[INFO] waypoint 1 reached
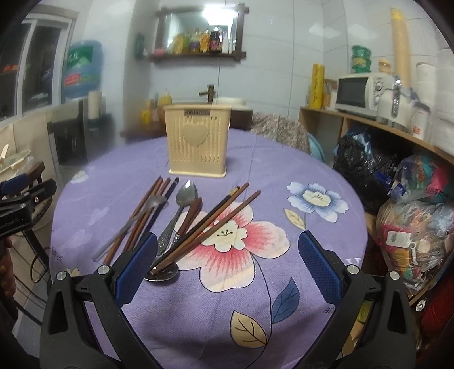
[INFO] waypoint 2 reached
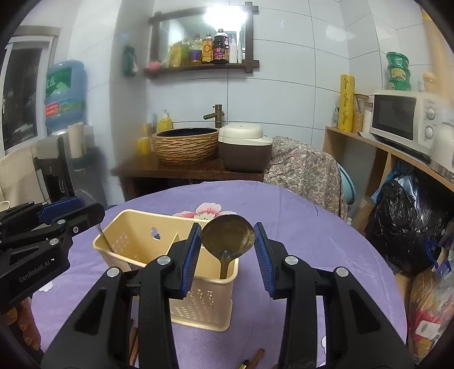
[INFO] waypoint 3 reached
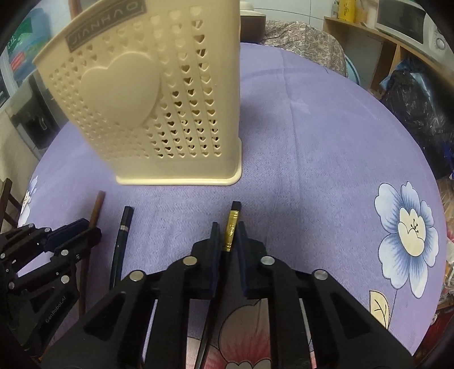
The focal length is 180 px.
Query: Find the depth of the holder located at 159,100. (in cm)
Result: 8
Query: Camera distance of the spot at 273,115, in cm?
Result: 20
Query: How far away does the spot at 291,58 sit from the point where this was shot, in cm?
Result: 32
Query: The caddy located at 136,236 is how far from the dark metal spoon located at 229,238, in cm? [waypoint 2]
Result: 14
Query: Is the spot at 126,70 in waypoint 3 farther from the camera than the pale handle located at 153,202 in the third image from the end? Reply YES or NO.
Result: NO
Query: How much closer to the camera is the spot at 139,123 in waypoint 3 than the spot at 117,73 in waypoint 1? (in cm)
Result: 70
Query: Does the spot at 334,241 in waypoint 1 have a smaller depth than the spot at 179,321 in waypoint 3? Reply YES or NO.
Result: NO
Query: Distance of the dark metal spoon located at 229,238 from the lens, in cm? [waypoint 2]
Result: 12
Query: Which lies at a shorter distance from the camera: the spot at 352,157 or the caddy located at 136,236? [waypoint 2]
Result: caddy located at 136,236
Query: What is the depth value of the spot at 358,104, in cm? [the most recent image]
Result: 22
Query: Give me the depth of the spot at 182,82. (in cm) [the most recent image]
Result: 7
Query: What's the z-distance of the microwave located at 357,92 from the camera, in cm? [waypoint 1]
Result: 67
